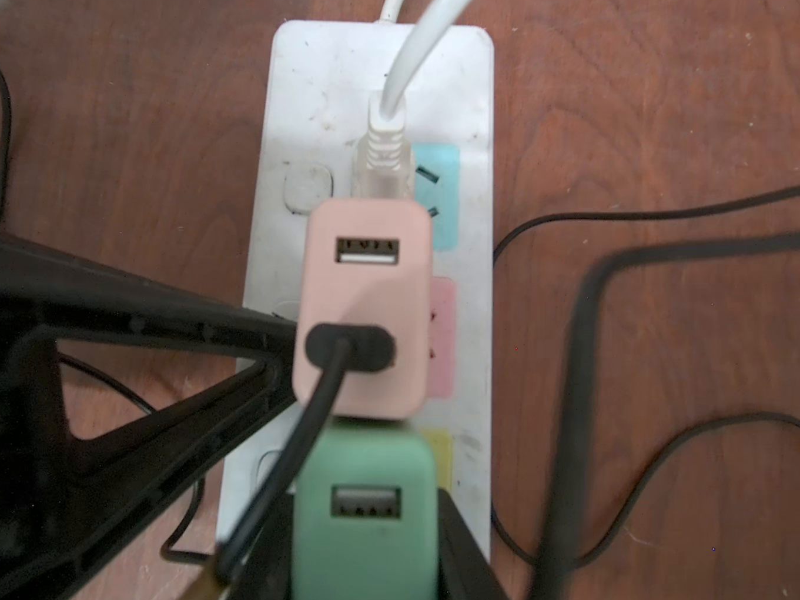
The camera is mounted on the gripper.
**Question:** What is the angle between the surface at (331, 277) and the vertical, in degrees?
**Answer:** 87

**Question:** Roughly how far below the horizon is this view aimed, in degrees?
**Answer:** 80

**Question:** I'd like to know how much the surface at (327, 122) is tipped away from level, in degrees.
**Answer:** 2

